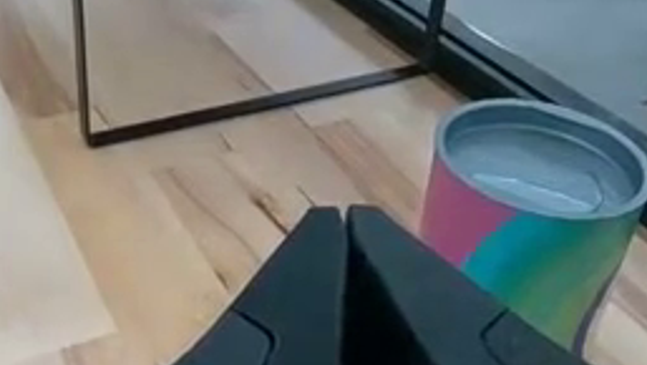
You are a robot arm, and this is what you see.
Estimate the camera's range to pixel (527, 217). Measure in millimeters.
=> 229 mm.
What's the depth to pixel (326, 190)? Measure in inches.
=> 15 in.
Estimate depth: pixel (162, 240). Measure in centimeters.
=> 33 cm.
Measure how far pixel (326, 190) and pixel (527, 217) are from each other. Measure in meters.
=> 0.15 m.
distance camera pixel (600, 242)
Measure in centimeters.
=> 24 cm.
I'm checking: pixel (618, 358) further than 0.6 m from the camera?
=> No.
